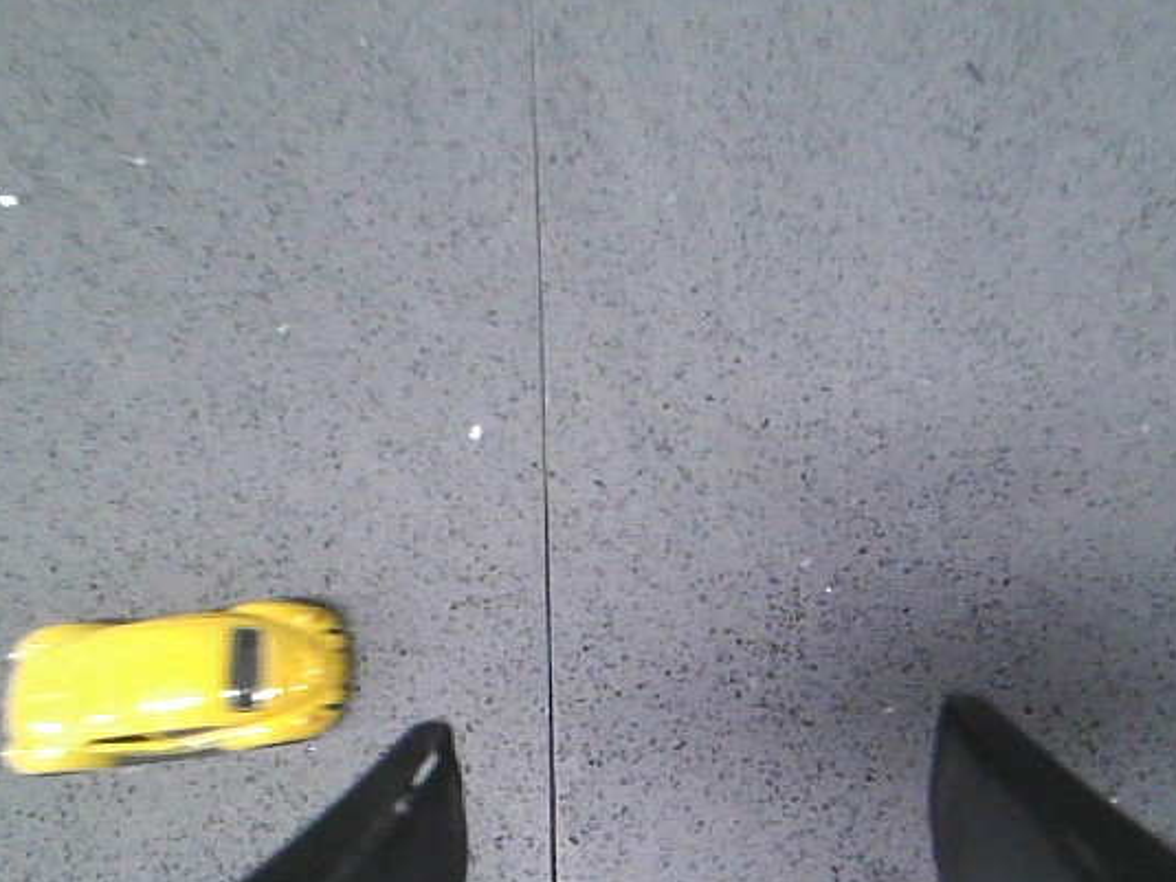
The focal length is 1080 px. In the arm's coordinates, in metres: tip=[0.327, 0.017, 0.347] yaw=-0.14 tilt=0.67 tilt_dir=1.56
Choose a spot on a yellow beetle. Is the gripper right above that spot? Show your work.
Yellow beetle: pixel (242, 676)
Going straight down, the gripper lands at: (791, 820)
Offset right in the picture ~ -0.165 m
Offset up in the picture ~ 0.046 m
Picture right, in the arm's axes = (cos(yaw), sin(yaw)) = (cos(-0.14), sin(-0.14)) = (0.990, -0.140)
Picture up, in the arm's axes = (-sin(yaw), cos(yaw)) = (0.140, 0.990)
Move = offset right * picture right + offset up * picture up = -0.165 * (0.990, -0.140) + 0.046 * (0.140, 0.990) = (-0.157, 0.069) m
New position = tip + move = (0.327, 0.017) + (-0.157, 0.069) = (0.170, 0.086) m
Length of the move = sqrt((-0.157)**2 + 0.069**2) = 0.171 m
Lined up (within 0.02 m)? 0.171 >= 0.02, so no
